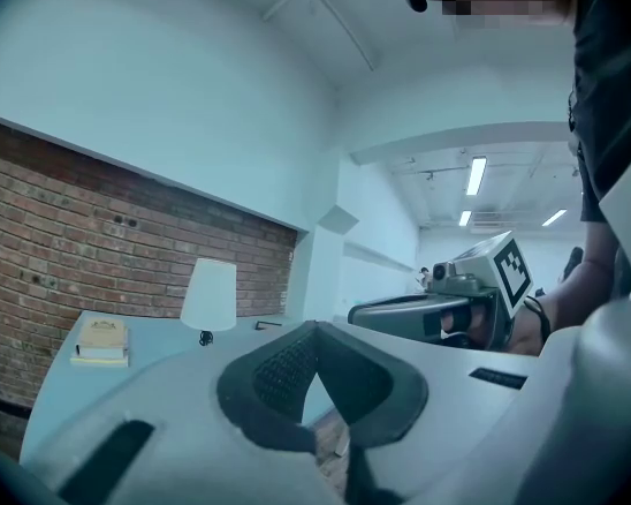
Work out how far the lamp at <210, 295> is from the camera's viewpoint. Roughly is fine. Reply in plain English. 0.4 m or so.
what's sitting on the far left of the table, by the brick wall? it looks like a small stack of books with a cream-colored one on top.
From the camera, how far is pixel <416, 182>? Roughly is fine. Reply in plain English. Maybe 3.0 m.
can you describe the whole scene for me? a pale gripper with dark jaws fills the bottom of the view, and behind it there's a light table with a white-shaded lamp and some books against a red brick wall. on the right, someone in dark clothes is holding a gray device with a camera and a black-and-white square marker on it. the room has high white walls and bright ceiling lights further back.
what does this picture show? it's a wide-angle view from a gripper in a white room with a brick wall, with a table off to the left and a person's hand holding another device on the right.
